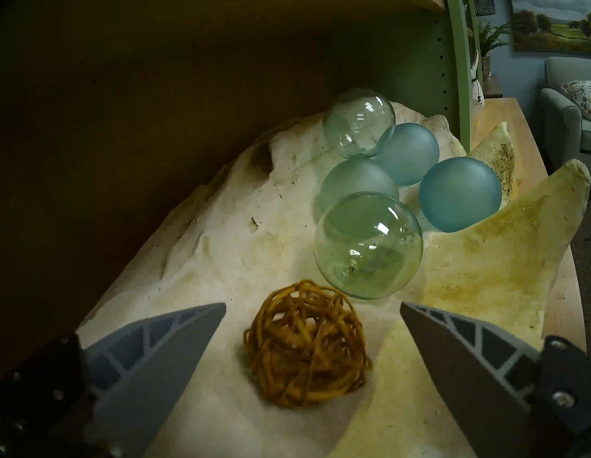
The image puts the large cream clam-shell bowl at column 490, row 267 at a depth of 21 cm.
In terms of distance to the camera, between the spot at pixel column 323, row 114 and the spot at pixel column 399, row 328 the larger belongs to the spot at pixel column 323, row 114.
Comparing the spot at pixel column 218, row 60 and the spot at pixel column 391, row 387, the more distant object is the spot at pixel column 218, row 60.
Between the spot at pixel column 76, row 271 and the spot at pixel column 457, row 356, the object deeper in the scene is the spot at pixel column 76, row 271.
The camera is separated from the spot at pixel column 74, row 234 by 25 cm.
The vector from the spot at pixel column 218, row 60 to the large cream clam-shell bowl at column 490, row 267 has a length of 42 cm.
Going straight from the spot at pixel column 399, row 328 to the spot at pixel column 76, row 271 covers 32 cm.
